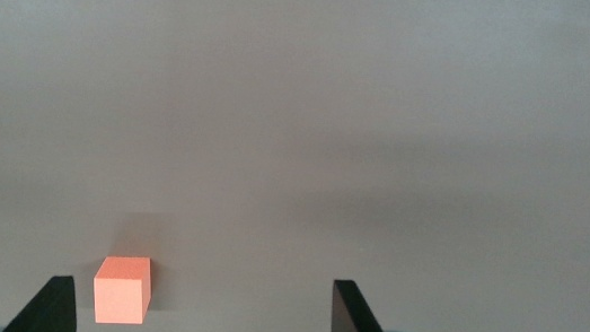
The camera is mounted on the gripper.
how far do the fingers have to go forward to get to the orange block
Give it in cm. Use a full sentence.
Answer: The orange block lies ahead of the gripper tips, along the gripper axis, by 36 centimetres.
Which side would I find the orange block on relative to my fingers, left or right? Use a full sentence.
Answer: To grasp the orange block, the jaws have to slide left.
